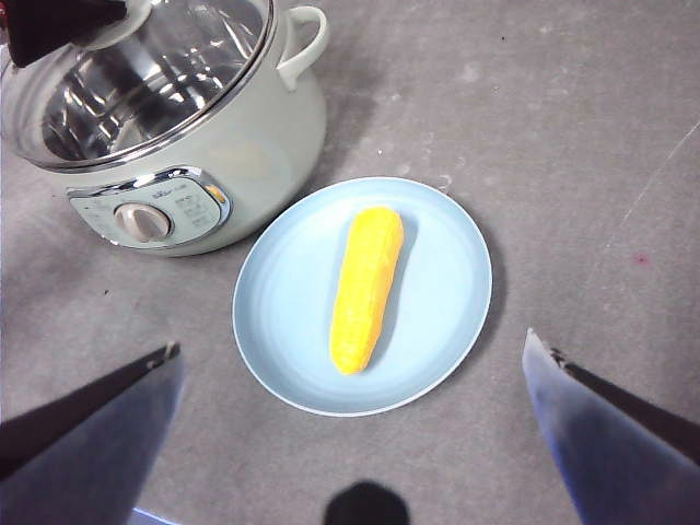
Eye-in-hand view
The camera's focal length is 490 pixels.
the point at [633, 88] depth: 42.0 centimeters.
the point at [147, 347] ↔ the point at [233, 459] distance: 13.2 centimeters.
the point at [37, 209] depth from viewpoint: 55.3 centimeters.
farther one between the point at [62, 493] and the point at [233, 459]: The point at [233, 459].
